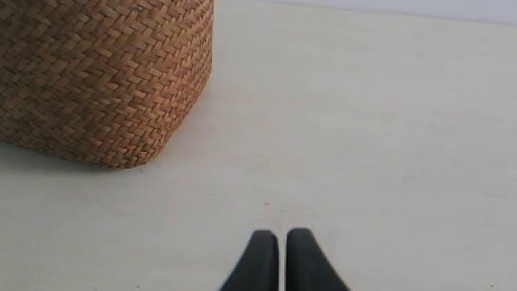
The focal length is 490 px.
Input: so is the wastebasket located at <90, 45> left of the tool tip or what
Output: yes
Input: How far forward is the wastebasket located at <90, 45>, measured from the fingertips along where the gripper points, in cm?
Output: approximately 19.9 cm
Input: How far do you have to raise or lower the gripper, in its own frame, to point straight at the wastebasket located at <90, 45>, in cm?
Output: up: 1.8 cm
